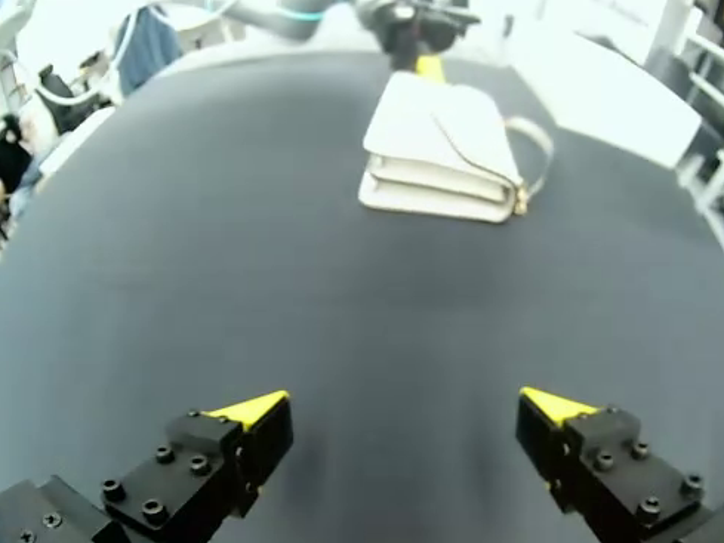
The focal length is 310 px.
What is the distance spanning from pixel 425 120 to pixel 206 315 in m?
0.249

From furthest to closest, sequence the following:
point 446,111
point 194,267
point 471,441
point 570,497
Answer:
point 446,111, point 194,267, point 471,441, point 570,497

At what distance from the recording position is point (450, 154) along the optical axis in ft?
0.781

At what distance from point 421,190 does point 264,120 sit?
0.259 m

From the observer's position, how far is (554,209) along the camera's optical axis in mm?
283

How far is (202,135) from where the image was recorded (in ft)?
1.227

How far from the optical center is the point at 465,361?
0.637 ft

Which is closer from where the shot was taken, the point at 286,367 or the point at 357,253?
the point at 286,367

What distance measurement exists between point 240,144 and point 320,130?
101 mm

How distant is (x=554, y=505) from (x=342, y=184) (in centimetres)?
31.8

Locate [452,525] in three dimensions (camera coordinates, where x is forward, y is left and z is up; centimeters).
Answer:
(13.2, -4.7, -14.8)

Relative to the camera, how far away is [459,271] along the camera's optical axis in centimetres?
23.7

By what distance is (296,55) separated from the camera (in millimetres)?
582

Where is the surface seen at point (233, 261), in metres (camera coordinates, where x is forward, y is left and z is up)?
(0.244, 0.106, 0.009)

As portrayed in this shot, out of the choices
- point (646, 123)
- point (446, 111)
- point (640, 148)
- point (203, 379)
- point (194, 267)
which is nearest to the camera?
point (203, 379)

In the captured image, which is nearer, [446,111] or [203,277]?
[203,277]

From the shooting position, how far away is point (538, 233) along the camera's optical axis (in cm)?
26.2

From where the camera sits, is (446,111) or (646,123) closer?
(446,111)

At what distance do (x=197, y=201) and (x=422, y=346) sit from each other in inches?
10.20

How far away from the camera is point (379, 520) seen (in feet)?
0.452

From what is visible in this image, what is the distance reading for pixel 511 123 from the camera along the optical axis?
0.391 meters

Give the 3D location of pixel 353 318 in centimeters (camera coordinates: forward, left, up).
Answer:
(21.4, 0.6, -3.2)

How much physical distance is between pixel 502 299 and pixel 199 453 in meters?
0.218
